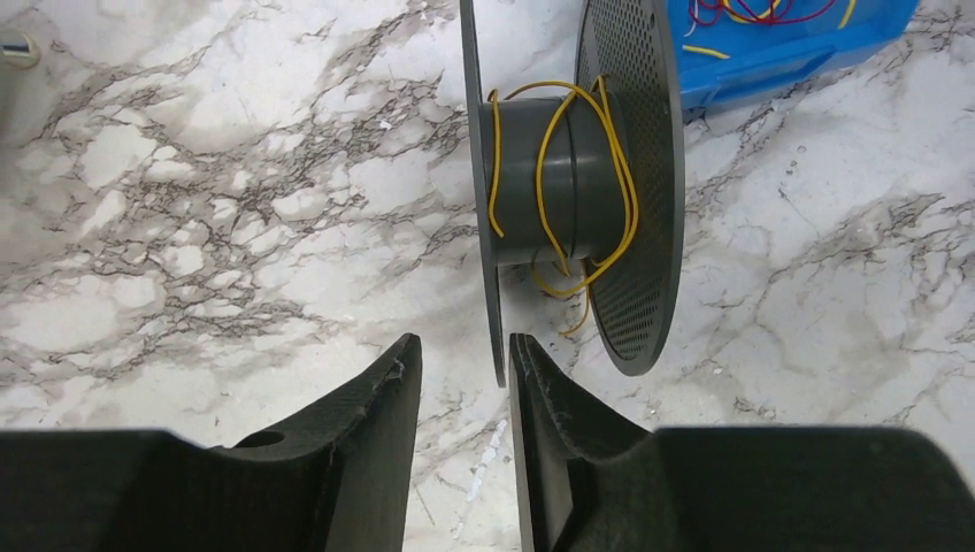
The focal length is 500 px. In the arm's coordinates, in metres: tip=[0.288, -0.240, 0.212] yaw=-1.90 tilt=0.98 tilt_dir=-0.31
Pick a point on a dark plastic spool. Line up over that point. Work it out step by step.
Dark plastic spool: pixel (519, 173)
Spot straight below the gripper: (485, 340)
Offset right in the picture ≈ 0.019 m
Offset up in the picture ≈ 0.072 m
Picture right, in the arm's axes = (cos(yaw), sin(yaw)) = (cos(-1.90), sin(-1.90)) = (-0.323, -0.946)
Picture up, in the arm's axes = (-sin(yaw), cos(yaw)) = (0.946, -0.323)
Move = offset right * picture right + offset up * picture up = 0.019 * (-0.323, -0.946) + 0.072 * (0.946, -0.323) = (0.062, -0.041) m
New position = tip + move = (0.288, -0.240) + (0.062, -0.041) = (0.350, -0.281) m
Distance to move = sqrt(0.062^2 + (-0.041)^2) = 0.074 m
Lined up already (within 0.02 m)? 0.074 >= 0.02, so no
